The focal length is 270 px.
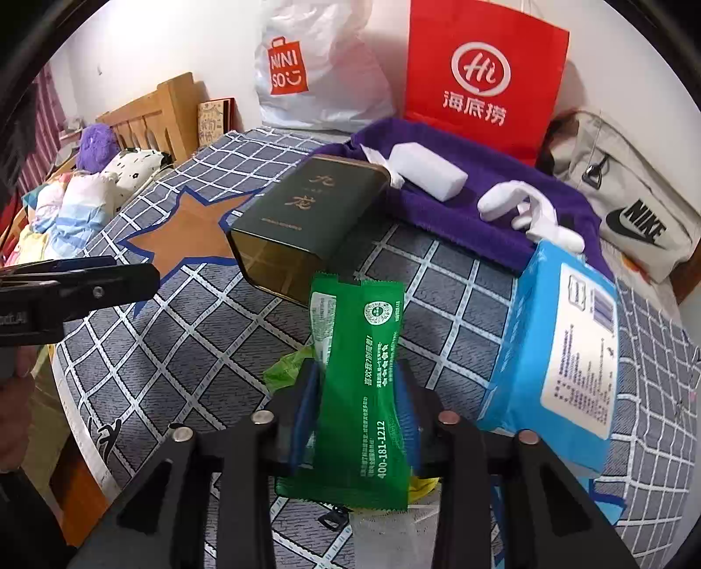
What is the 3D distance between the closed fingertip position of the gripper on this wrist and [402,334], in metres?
0.07

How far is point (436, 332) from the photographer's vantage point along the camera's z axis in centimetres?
18.8

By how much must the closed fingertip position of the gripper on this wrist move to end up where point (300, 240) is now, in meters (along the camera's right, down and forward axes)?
(-0.033, -0.069, 0.022)

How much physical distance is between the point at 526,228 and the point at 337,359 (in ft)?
0.85

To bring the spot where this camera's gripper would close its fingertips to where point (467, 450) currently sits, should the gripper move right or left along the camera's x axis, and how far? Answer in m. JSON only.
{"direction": "right", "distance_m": 0.030}

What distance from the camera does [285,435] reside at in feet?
0.24

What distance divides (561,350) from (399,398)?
102 millimetres

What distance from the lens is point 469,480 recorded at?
0.05m

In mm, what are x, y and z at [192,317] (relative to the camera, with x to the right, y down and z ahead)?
(-131, 16, 187)

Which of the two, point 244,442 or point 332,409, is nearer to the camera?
point 244,442

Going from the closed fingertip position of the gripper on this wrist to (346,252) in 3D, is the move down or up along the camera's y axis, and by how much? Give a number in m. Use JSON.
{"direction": "up", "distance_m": 0.067}

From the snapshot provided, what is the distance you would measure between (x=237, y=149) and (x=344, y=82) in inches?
7.76

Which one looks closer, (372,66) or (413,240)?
(413,240)

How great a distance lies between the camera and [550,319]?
13.1cm

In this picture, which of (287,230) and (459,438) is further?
(287,230)

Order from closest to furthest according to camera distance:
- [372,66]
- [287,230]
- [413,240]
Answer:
[287,230] → [413,240] → [372,66]

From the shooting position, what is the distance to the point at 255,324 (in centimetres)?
18.9

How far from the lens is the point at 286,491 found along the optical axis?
8.3 centimetres

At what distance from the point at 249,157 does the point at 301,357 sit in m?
0.35

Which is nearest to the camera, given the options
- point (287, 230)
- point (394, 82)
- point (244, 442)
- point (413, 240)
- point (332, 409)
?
point (244, 442)

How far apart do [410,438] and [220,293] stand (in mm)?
186

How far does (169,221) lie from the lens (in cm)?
25.8

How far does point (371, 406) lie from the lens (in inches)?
4.31

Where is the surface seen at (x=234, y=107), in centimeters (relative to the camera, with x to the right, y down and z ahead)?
(-36.7, -57.2, 60.1)

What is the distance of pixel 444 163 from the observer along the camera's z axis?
269 mm

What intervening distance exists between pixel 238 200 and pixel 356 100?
0.24m

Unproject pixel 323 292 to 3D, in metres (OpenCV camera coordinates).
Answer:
(-0.018, -0.003, 0.150)
